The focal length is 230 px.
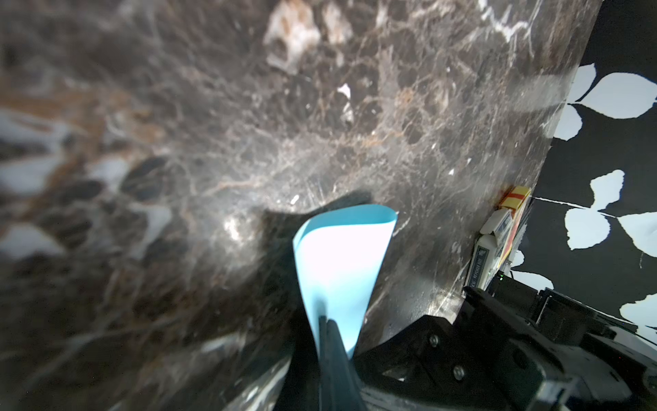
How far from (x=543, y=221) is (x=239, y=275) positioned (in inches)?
31.56

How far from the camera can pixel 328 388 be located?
2.45 inches

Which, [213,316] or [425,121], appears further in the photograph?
[425,121]

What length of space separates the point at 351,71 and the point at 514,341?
0.144 meters

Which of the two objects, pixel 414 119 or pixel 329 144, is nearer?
pixel 329 144

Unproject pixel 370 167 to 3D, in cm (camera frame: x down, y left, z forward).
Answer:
(-1.2, -1.9, 9.3)

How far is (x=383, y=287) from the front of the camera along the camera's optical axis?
0.448 feet

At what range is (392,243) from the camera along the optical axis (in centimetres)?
12.7

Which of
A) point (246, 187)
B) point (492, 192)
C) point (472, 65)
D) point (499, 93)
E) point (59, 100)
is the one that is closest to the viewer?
point (59, 100)

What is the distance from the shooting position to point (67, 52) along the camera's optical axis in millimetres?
34

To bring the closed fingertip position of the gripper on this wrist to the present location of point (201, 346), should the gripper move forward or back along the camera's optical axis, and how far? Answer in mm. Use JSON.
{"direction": "back", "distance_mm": 30}

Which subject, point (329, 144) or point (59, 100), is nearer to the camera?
point (59, 100)

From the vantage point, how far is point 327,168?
7.8 cm

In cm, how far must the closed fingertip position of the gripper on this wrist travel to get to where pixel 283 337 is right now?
1.7

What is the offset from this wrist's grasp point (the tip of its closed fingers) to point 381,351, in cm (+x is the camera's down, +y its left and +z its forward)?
(3.1, -3.4, 3.7)

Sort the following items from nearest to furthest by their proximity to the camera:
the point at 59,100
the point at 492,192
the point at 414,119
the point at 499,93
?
the point at 59,100, the point at 414,119, the point at 499,93, the point at 492,192

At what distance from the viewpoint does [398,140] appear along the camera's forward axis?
3.95 inches

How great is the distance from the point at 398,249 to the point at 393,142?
0.206 feet

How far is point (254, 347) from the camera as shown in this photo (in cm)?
7.9

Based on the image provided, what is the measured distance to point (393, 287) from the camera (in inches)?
5.77

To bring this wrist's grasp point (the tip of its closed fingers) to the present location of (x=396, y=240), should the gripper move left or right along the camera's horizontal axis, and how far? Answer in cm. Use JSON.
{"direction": "right", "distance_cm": 4.1}

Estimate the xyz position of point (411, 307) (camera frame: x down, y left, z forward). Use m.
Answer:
(0.080, -0.070, 0.182)

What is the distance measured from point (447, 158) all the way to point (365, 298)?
0.314 ft

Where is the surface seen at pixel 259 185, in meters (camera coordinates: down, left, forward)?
(-0.004, 0.017, 0.063)

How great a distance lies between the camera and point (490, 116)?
6.81 inches

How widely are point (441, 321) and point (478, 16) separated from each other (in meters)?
0.166
